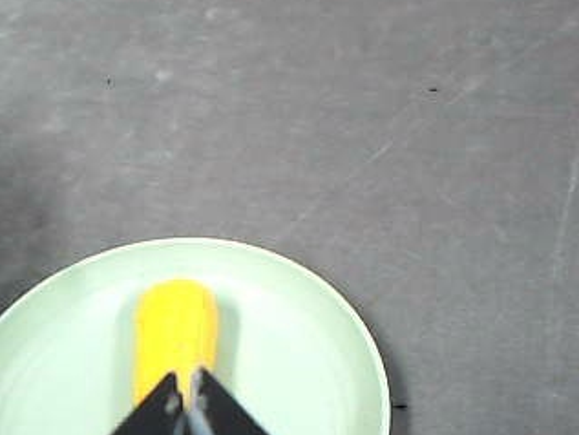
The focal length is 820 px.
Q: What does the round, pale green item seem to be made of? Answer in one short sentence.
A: It seems to be made of smooth plastic.
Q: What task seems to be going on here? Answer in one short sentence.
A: The gripper seems to be picking up or putting down a yellow object on a plate.
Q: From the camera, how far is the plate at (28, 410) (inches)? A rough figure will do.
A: 15
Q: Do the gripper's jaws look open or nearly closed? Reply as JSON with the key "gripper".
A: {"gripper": "nearly closed"}
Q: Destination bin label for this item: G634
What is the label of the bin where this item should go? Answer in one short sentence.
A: The item should go to the bin labelled G634.
